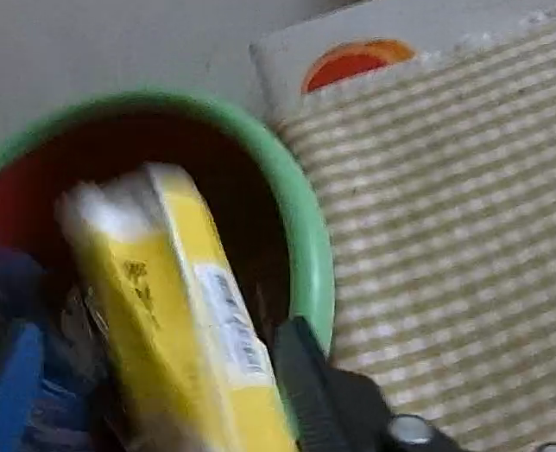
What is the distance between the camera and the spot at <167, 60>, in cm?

54.1 centimetres

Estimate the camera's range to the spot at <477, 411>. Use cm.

20.4 centimetres

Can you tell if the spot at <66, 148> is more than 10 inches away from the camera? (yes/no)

yes

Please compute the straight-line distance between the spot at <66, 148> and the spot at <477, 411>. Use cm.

26.9 centimetres

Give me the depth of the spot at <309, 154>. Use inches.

10.4 inches

